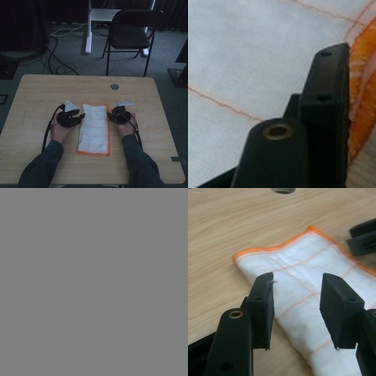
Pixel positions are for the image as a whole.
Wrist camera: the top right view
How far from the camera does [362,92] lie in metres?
0.121

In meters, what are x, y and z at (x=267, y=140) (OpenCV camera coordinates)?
(-0.002, 0.009, 0.070)

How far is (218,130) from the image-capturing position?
0.132 metres

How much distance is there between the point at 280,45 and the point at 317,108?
6.9cm

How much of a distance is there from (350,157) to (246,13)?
0.072 meters

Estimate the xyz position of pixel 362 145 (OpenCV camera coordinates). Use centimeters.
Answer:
(2.6, 1.7, 11.7)

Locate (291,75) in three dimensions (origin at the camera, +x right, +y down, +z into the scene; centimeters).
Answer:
(0.4, -0.7, 13.3)

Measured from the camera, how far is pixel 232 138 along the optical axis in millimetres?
129

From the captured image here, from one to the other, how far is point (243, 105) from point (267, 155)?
6.8 cm

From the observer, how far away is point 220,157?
127 millimetres

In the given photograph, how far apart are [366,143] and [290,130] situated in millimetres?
52

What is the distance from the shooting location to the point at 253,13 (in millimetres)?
149

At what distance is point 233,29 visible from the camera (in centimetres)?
14.8

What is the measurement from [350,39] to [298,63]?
0.070ft

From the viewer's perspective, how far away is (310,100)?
2.97 inches

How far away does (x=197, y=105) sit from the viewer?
138 millimetres

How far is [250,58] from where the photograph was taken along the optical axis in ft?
0.461
